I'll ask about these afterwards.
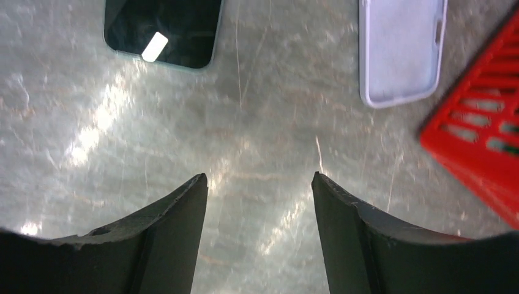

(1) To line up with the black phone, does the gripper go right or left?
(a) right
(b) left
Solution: b
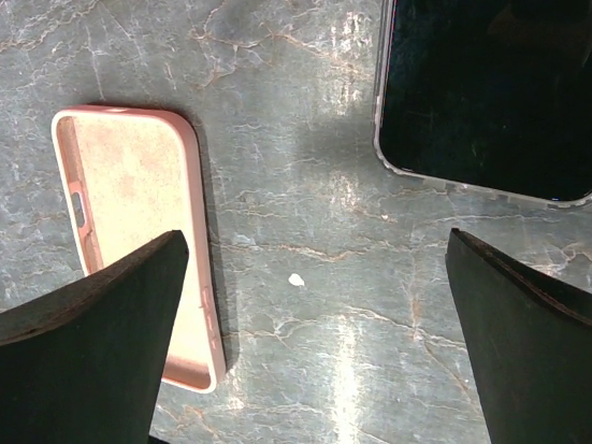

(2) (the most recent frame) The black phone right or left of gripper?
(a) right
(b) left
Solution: a
